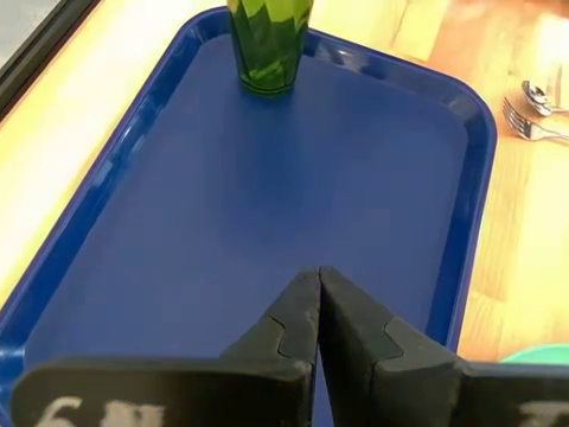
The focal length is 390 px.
> Please report how much more distance separates the camera from point (360,51) than from point (323,408). Answer in inches. Format: JSON
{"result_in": 4.5}
> I'd like to know which is nearer the camera: the cup at pixel (270,45) or point (80,62). Format: JSON
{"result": "cup at pixel (270,45)"}
> How far off is point (283,257) from whoever took this picture (inches)? Format: JSON
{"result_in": 13.9}
> How far into the scene is point (34,155), counting from the camera (inches)? Format: JSON
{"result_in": 14.5}
> Guess how far point (112,273) is from the lens. Answer in inches. Format: JSON
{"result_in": 13.1}
> Straight-line distance, point (80,62) to the cup at pixel (270,45) (inches)? Format: JSON
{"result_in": 8.5}
